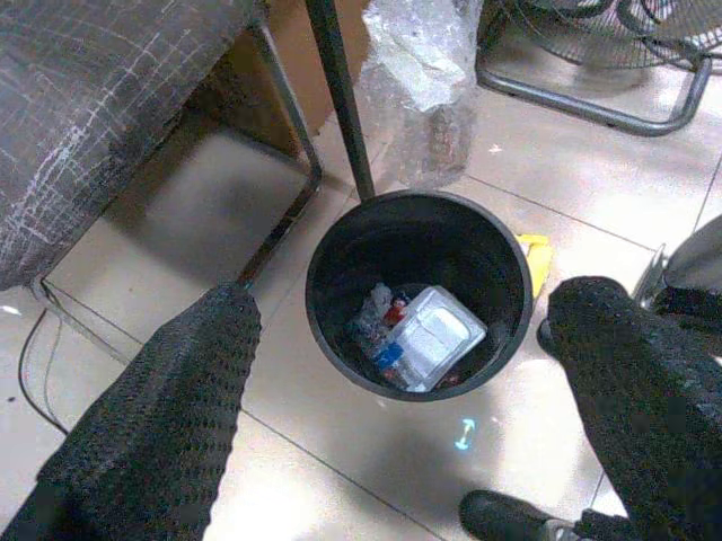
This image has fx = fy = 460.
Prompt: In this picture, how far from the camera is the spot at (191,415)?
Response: 0.070 meters

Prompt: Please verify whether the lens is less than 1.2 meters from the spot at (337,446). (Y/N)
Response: Y

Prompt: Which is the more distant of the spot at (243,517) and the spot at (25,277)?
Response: The spot at (243,517)

